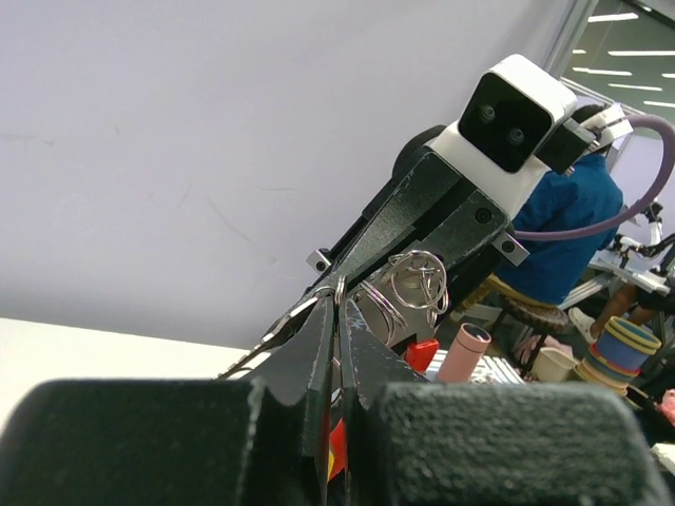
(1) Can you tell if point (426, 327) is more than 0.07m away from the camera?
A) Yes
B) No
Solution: A)
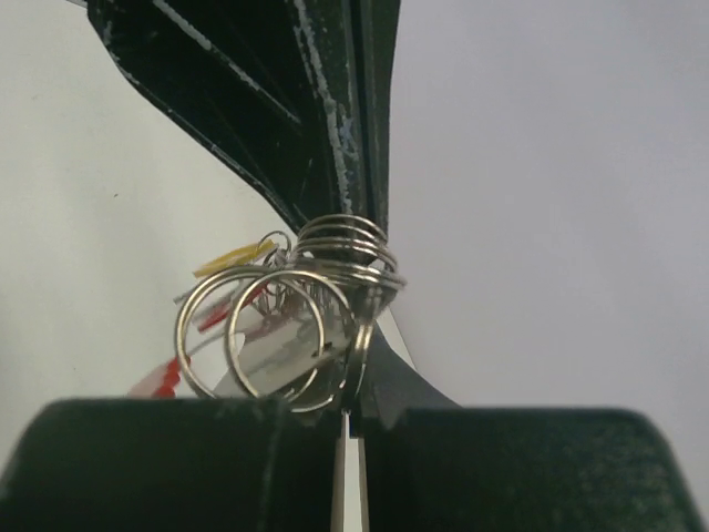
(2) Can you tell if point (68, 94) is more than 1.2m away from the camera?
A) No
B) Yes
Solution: A)
